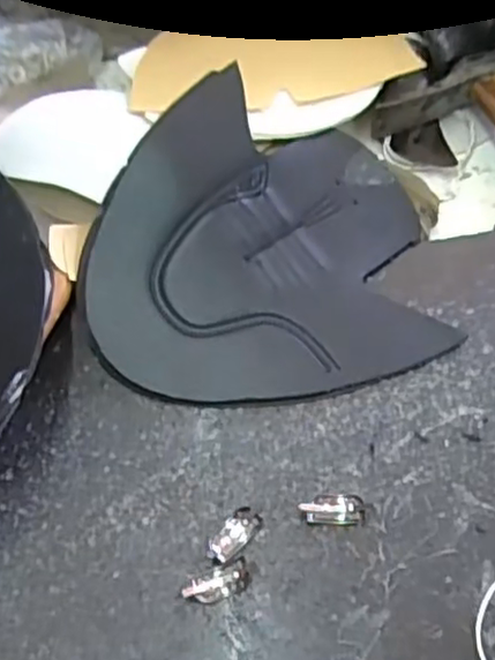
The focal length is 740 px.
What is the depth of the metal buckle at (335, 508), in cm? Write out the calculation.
Endpoints: (298, 509), (365, 509)
Real size ≈ 2.8 cm
Size in the image = 365 - 298 = 67 px
Depth = focal length · real size / size in the image = 740 · 2.8 / 67 = 30.9 cm
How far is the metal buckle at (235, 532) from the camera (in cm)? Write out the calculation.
Endpoints: (255, 511), (212, 561)
Real size ≈ 2.9 cm
Size in the image = √((255 - 212)² + (561 - 511)²) = 66 px
Depth = focal length · real size / size in the image = 740 · 2.9 / 66 = 32.5 cm
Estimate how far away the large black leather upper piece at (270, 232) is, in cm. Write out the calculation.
Endpoints: (87, 329), (462, 332)
Real size ≈ 19.0 cm
Size in the image = √((462 - 87)² + (332 - 329)²) = 375 px
Depth = focal length · real size / size in the image = 740 · 19.0 / 375 = 37.5 cm
